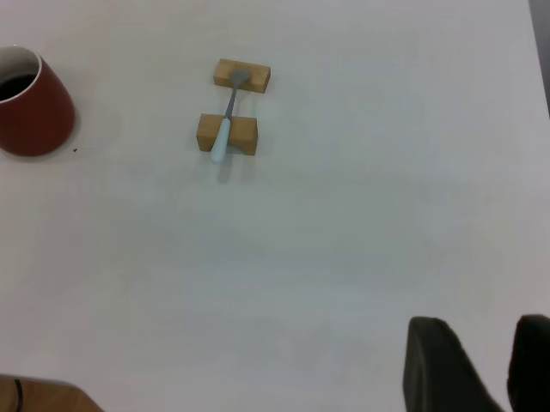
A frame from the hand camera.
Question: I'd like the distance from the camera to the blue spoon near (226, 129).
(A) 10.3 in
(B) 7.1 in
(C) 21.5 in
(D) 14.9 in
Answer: (C) 21.5 in

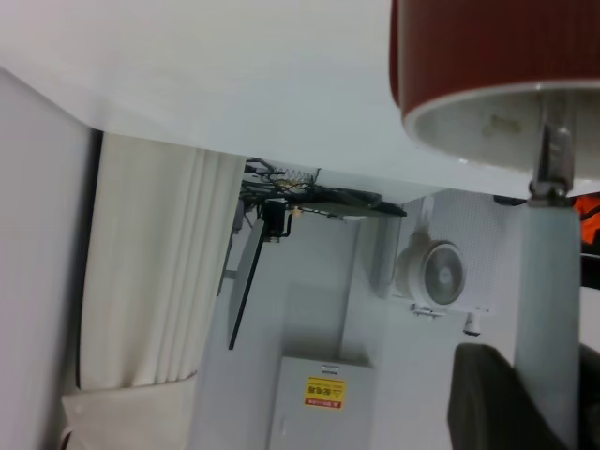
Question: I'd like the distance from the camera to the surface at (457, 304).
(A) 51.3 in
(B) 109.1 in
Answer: (B) 109.1 in

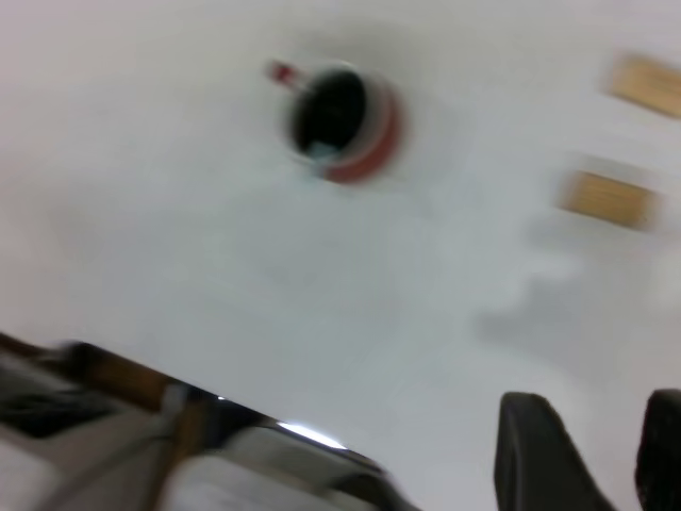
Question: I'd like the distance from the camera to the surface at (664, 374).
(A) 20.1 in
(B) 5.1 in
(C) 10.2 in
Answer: (A) 20.1 in

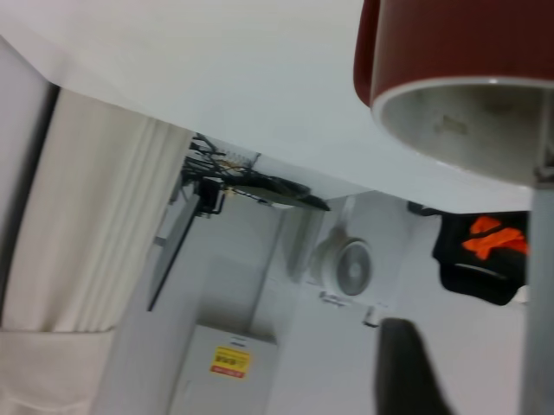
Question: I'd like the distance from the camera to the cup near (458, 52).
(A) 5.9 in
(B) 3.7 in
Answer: (B) 3.7 in

